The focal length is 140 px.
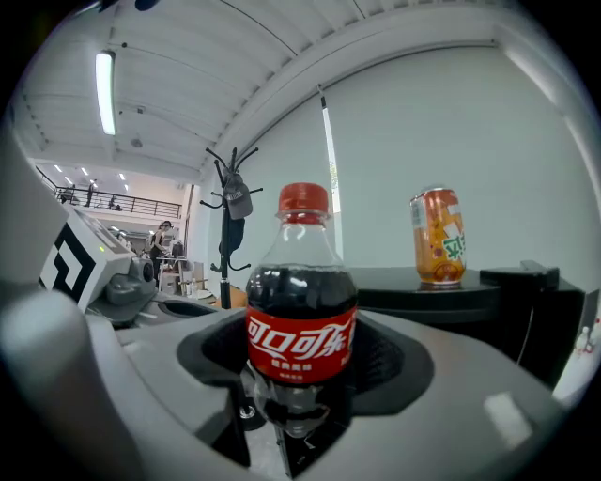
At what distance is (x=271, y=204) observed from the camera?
1.173m

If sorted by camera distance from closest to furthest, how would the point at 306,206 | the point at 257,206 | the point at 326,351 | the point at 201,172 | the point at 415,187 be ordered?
the point at 326,351
the point at 306,206
the point at 415,187
the point at 257,206
the point at 201,172

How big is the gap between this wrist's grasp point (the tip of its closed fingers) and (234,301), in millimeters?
1039

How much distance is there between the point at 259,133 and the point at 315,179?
127.3 cm

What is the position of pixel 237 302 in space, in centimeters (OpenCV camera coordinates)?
(-45.9, 44.7, 92.0)

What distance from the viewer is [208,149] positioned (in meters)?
0.646

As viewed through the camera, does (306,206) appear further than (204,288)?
No

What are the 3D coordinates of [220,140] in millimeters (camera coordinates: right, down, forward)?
(-1244, -1542, 1741)

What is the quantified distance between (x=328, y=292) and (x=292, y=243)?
0.113ft

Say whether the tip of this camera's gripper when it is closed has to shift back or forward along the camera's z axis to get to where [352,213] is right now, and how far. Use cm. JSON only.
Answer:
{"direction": "forward", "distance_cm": 62.4}

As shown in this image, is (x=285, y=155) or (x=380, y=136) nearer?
(x=380, y=136)

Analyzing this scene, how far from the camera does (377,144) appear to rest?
0.644 m

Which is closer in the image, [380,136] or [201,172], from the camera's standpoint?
[380,136]

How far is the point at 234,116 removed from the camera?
1.482 metres

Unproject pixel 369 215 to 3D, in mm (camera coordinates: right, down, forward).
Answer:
(345, -127, 671)

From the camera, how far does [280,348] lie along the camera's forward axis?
6.4cm

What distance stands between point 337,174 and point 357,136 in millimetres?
276

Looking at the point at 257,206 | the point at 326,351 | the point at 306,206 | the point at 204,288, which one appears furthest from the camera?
the point at 204,288

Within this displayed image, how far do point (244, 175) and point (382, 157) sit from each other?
1542 millimetres

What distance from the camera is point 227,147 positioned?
176.1 centimetres

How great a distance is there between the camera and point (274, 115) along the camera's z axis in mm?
1288

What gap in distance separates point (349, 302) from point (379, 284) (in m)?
0.116

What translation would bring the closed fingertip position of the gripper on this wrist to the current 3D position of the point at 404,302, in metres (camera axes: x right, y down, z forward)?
(0.115, 0.011, 0.016)

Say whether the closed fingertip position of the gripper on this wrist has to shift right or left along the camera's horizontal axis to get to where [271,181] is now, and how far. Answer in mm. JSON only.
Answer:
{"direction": "left", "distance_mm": 257}

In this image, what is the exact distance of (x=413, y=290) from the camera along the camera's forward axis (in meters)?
0.115

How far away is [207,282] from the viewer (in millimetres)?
1730
